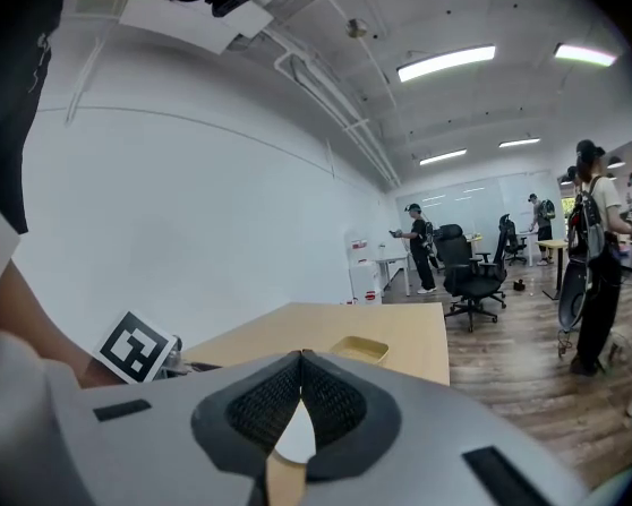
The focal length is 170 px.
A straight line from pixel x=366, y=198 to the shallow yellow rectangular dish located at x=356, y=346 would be 126.2 inches long.
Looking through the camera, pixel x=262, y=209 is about 46.1 inches away.
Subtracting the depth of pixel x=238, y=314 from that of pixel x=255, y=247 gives 7.0 inches.
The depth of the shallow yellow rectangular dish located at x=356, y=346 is 20.0 inches.
